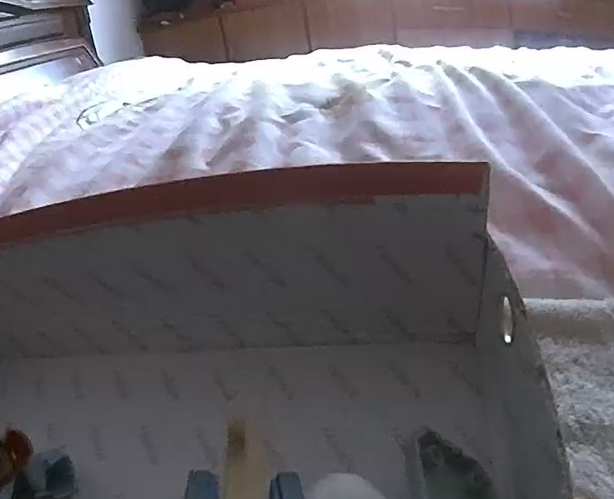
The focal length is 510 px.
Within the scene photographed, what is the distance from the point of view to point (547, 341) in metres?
0.214

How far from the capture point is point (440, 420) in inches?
7.31

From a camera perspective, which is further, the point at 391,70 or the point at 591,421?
the point at 391,70

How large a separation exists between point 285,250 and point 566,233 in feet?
0.588

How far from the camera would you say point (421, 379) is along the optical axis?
0.673 feet

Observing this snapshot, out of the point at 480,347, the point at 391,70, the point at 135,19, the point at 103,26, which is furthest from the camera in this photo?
the point at 135,19

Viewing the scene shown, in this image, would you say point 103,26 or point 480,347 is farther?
point 103,26

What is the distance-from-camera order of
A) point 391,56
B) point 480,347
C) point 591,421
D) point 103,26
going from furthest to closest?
point 103,26
point 391,56
point 480,347
point 591,421

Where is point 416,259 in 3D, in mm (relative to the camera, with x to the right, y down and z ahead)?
(42, 3, 195)

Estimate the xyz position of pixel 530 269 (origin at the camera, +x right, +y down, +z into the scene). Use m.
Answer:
(0.121, 0.006, 0.259)

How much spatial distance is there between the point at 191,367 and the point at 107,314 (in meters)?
0.050

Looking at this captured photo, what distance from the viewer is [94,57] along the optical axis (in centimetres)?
176.0

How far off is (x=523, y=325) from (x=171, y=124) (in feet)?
1.539

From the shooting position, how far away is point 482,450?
0.563 ft

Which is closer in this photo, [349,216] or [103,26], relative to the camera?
[349,216]

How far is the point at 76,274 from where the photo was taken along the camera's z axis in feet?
0.727

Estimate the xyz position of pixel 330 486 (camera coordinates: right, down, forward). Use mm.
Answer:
(7, 61, 122)

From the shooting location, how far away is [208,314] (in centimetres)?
22.8

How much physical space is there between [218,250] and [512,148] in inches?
10.18

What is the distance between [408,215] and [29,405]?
0.671ft

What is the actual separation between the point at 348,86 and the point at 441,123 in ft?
0.412

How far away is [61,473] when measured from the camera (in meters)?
0.173

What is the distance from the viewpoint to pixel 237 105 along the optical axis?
0.502 m
